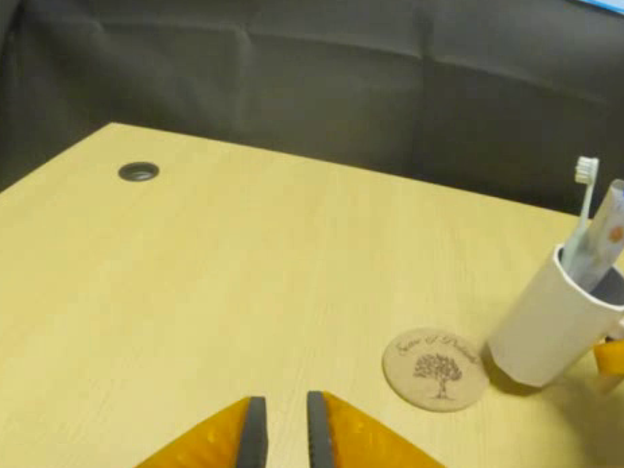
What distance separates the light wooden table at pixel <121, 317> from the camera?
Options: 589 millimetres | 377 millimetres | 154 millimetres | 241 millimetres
377 millimetres
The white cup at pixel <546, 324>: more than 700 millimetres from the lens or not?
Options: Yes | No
No
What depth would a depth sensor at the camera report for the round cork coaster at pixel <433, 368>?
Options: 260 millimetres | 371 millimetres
371 millimetres
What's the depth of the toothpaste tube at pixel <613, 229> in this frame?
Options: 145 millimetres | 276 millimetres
276 millimetres
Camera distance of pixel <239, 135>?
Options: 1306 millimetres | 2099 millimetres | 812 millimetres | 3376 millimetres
812 millimetres
